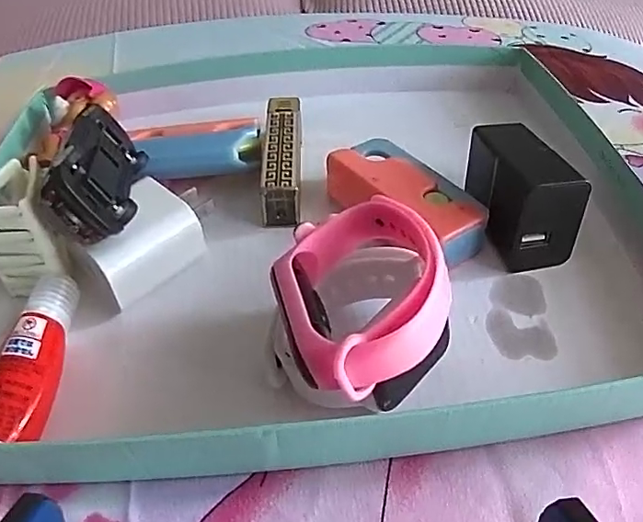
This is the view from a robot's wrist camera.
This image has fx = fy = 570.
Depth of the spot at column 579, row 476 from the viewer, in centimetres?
15.6 cm.

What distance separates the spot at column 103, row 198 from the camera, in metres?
0.183 m.

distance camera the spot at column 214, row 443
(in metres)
0.145 m.

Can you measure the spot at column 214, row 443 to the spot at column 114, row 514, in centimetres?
4.2 cm.

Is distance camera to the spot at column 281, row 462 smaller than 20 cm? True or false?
True.

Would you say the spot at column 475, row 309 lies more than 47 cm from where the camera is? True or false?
False.

